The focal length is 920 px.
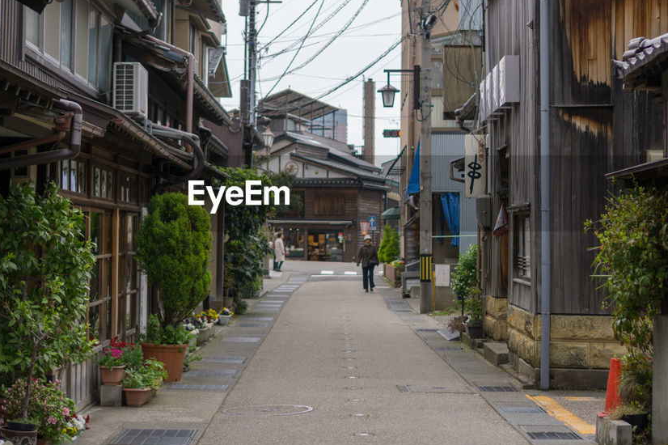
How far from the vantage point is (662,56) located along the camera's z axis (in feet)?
27.0

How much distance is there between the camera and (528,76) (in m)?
14.6

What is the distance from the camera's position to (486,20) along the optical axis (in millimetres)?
18589

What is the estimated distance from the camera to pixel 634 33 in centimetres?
1356

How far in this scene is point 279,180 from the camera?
4966 cm

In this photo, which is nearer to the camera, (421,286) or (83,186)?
(83,186)

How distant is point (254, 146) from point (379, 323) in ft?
43.8

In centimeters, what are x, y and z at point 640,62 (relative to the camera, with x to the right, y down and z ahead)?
(288, -150, 868)

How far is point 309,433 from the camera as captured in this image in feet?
34.4

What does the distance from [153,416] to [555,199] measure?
6580 mm

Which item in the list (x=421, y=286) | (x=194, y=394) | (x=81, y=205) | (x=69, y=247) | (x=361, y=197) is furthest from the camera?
(x=361, y=197)

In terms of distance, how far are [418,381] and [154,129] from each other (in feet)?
19.1

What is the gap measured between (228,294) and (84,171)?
16.5m

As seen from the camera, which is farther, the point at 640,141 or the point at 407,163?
the point at 407,163

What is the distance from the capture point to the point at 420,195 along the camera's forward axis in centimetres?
2638

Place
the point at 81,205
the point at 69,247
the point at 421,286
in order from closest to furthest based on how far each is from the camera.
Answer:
1. the point at 69,247
2. the point at 81,205
3. the point at 421,286

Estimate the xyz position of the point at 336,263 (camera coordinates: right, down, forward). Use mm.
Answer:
(194, 2890, 65764)

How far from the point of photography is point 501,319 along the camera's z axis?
17781 mm

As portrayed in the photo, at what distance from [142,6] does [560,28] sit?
6288mm

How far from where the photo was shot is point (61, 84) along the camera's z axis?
1200 centimetres

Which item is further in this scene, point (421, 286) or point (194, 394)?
point (421, 286)

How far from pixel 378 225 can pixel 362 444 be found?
2356 inches

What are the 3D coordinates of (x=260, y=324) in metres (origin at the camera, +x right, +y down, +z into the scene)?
(-1.89, 2.61, 23.66)
